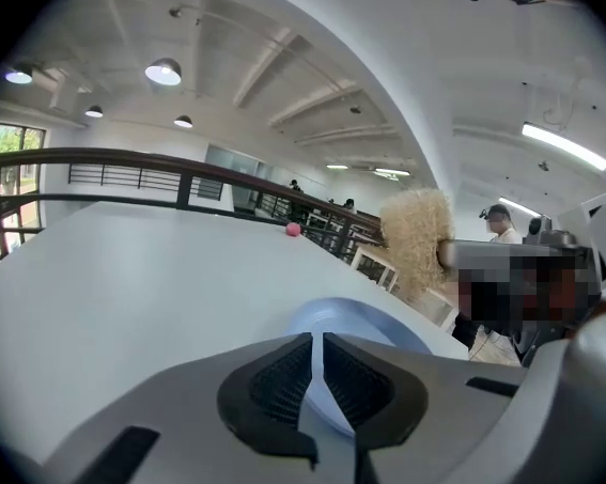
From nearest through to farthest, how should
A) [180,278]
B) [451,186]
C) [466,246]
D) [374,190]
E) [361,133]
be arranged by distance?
[466,246], [180,278], [451,186], [361,133], [374,190]

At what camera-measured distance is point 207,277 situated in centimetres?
30.3

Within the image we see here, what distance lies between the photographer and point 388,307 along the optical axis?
40.5 cm

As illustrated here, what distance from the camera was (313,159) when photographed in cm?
705.3

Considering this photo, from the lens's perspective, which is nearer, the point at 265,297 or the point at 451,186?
the point at 265,297

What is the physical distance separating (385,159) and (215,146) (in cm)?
622.2

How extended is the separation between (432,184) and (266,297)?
11.885 ft

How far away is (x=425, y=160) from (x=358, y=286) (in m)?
2.559

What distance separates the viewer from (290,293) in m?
0.345

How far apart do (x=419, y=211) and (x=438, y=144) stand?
324.6cm

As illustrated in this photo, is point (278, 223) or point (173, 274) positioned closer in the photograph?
point (173, 274)

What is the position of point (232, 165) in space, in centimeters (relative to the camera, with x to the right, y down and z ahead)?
(-285.3, -311.5, 607.2)

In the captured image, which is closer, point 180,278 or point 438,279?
point 438,279

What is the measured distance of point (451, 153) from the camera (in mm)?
2417

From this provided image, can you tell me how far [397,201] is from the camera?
121 mm

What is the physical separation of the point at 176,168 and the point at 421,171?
3215mm

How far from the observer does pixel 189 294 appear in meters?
0.240

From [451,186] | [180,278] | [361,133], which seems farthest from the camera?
[361,133]

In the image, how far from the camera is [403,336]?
9.42 inches

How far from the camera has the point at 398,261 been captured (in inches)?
4.87

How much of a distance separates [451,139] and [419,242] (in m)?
4.110

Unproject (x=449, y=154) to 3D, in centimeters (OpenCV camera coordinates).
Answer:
(290.8, -187.9, 235.8)

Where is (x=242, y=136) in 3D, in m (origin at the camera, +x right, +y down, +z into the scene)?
(-2.387, -4.097, 5.604)
